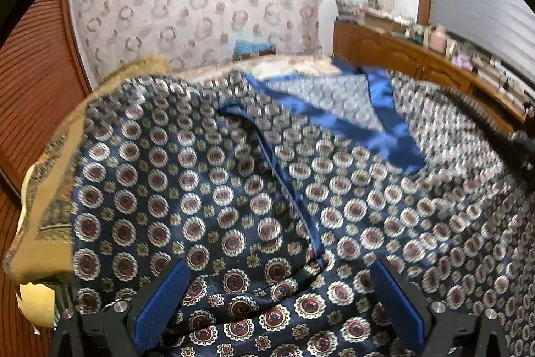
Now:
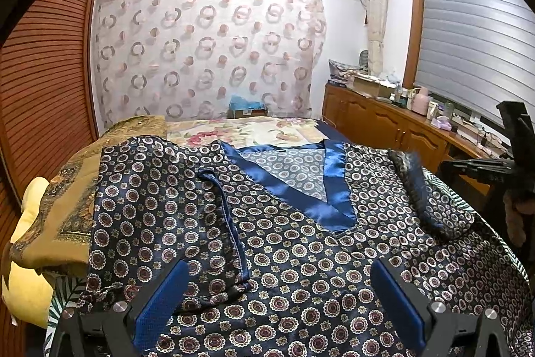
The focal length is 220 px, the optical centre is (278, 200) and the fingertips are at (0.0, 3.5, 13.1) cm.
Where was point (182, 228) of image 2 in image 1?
[208, 185]
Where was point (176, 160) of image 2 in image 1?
[187, 97]
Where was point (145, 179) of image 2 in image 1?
[147, 126]
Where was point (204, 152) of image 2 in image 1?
[221, 85]
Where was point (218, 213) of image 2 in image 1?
[256, 156]
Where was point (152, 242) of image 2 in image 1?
[167, 213]
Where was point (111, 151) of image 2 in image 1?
[99, 102]
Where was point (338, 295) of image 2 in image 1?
[435, 260]
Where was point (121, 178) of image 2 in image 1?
[112, 131]
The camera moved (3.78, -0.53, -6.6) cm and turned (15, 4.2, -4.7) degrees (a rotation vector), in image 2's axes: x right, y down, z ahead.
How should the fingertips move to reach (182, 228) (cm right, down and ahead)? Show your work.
In image 1: (208, 185)
Lens distortion: small
Corrected for the turn = (208, 185) rotated by (-15, -4.2, 4.7) degrees = (188, 237)
Disparity in y = 237 - 228 = 9 px, too small to triangulate
Depth: about 21.3 cm
Right of the camera: about -10.0 cm
Down from the camera: about 2.9 cm
From the fingertips = (right, down, depth) - fingertips = (-10.0, 2.9, 21.3) - (0.0, 3.5, 13.1) = (-10.0, -0.6, 8.2) cm
Would closing now pinch that exact spot? no
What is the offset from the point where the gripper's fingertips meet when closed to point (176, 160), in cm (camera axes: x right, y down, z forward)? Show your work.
In image 1: (187, 97)
Lens distortion: too large to triangulate
Depth: about 26.6 cm
Right of the camera: about -13.4 cm
Down from the camera: about -5.3 cm
From the fingertips = (right, down, depth) - fingertips = (-13.4, -5.3, 26.6) - (0.0, 3.5, 13.1) = (-13.4, -8.8, 13.5) cm
Would closing now pinch that exact spot? no
